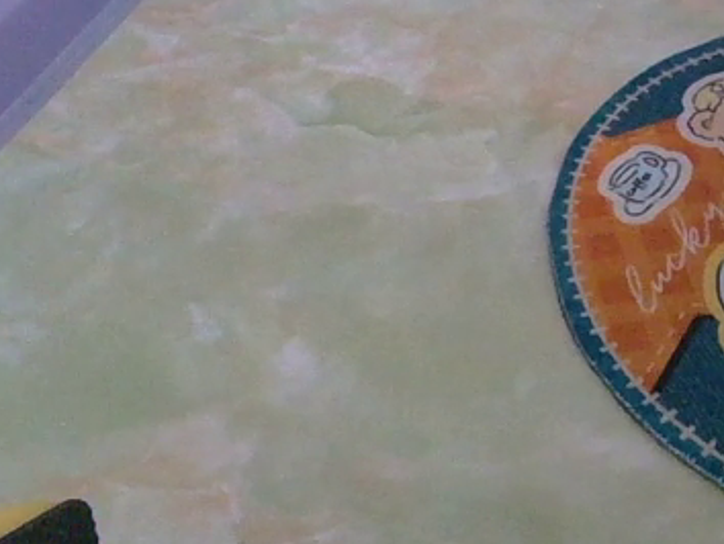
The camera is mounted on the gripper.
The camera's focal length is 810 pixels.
1. please estimate depth for the surface at (571, 356)
18.7 cm
2. Camera distance of the surface at (377, 103)?
26.3 cm
3. Not the pixel distance, the real one: how far is the surface at (610, 297) from the surface at (393, 465)?
6.6 cm
4. Camera distance of the surface at (432, 50)?
27.7 cm
5. From the camera, how far is the surface at (371, 489)?
17.6 cm
6. Is the surface at (393, 465) less than 40 cm away from where the picture was taken?
Yes
7. quick q: the surface at (455, 518) under 30 cm from the cam?
Yes
8. Quick one: depth of the surface at (610, 297)?
19.3 cm
